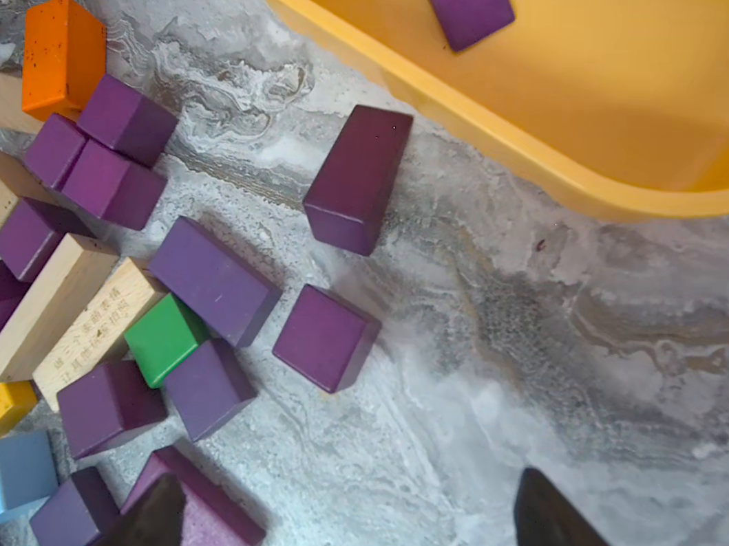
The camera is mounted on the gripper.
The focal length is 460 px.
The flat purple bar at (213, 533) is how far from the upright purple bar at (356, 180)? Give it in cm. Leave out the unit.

15.0

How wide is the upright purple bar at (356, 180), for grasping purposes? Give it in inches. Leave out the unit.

1.3

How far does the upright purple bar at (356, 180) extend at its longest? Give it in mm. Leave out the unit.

64

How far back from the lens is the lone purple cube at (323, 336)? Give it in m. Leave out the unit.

0.179

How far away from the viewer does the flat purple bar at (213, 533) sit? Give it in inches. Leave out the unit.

7.6

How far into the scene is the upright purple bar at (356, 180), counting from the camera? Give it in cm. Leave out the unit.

19.9

